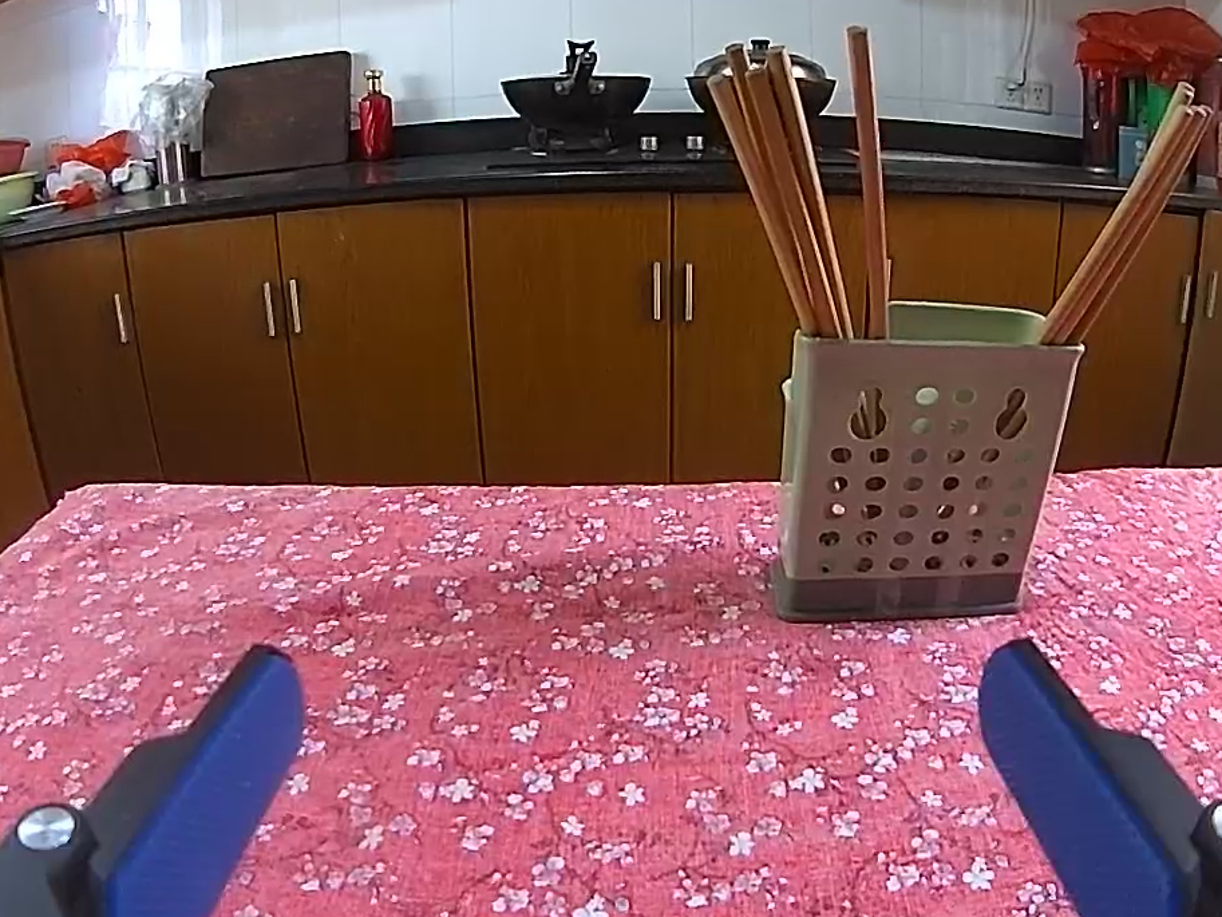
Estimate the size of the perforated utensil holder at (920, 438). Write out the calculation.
Physical span ≈ 15.2 cm
Edge pixels: (915, 617), (938, 304)
Span in pixels = √((938 − 915)² + (617 − 304)²) = 314 px
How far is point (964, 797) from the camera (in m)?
0.26
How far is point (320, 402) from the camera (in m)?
1.54
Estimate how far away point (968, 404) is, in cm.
33.6
